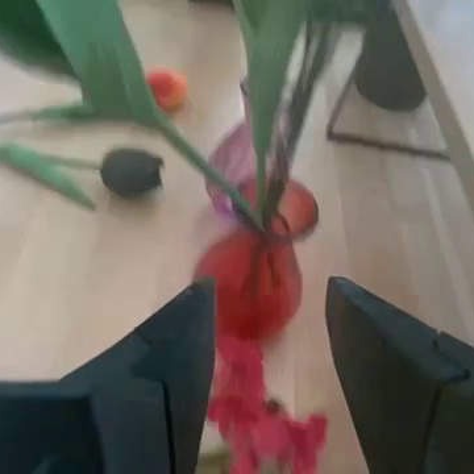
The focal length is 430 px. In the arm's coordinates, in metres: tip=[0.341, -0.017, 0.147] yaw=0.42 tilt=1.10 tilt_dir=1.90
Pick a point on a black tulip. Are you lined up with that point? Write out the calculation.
Black tulip: pixel (131, 166)
Going straight down, the gripper lands at: (202, 462)
Error right in the image ≈ -0.063 m
Error up in the image ≈ 0.183 m
Image right, in the arm's axes = (cos(yaw), sin(yaw)) = (cos(0.42), sin(0.42)) = (0.913, 0.408)
Image up, in the arm's axes = (-sin(yaw), cos(yaw)) = (-0.408, 0.913)
Move = error right * image right + error up * image up = -0.063 * (0.913, 0.408) + 0.183 * (-0.408, 0.913) = (-0.132, 0.141) m
Goal = tip + move = (0.341, -0.017) + (-0.132, 0.141) = (0.209, 0.124) m
Distance to move = sqrt((-0.132)^2 + 0.141^2) = 0.193 m
Lined up (within 0.02 m)? 0.193 >= 0.02, so no
